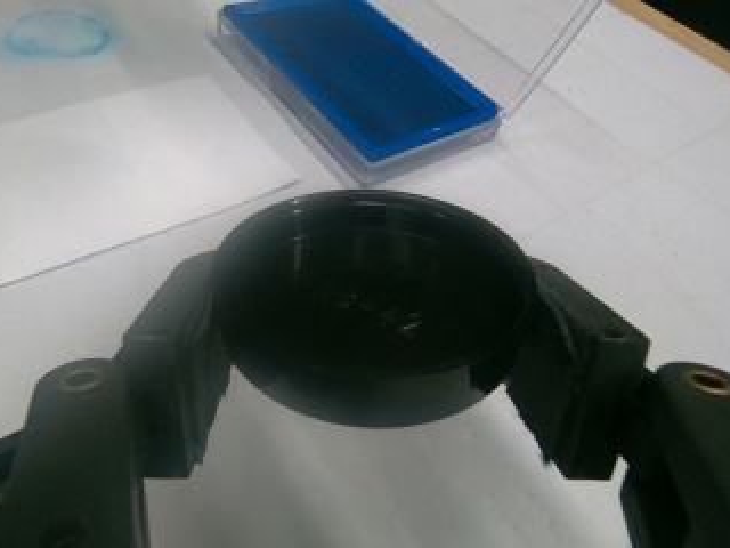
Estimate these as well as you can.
[INFO] real distance the surface at (x=172, y=99) to the cap seen at (x=375, y=309): 19 centimeters
[INFO] distance from camera to the cap seen at (x=375, y=309): 9 centimeters
[INFO] the surface at (x=174, y=414) depth value: 6 centimeters
